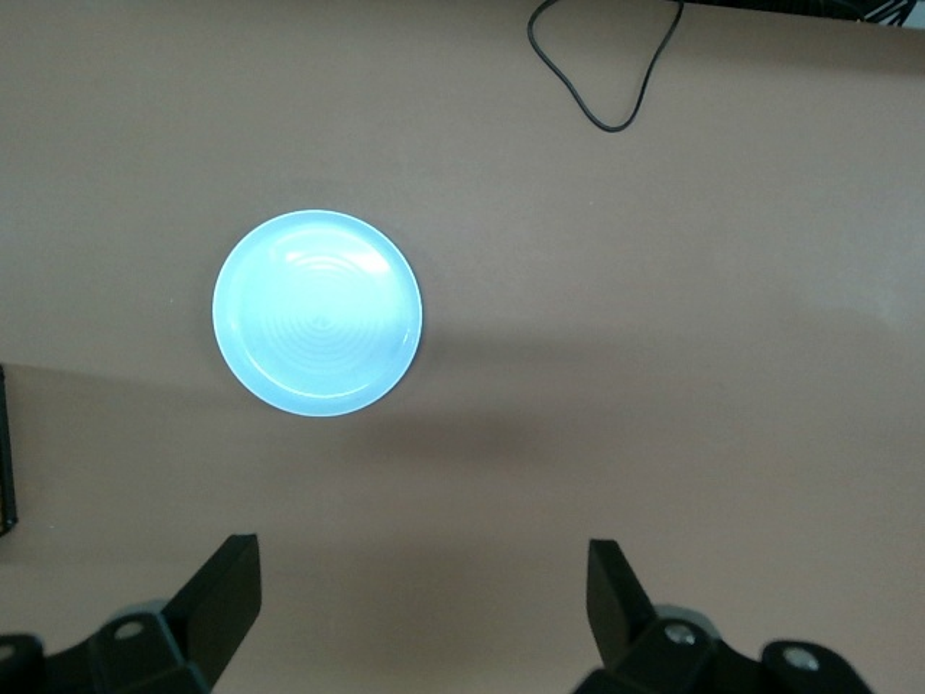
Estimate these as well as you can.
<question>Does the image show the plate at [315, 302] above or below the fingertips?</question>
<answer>above</answer>
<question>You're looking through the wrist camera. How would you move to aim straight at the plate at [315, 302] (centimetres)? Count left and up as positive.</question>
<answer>12.3, 6.1</answer>
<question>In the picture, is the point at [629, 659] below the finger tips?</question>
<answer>yes</answer>
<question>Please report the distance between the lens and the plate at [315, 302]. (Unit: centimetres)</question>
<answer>51.2</answer>
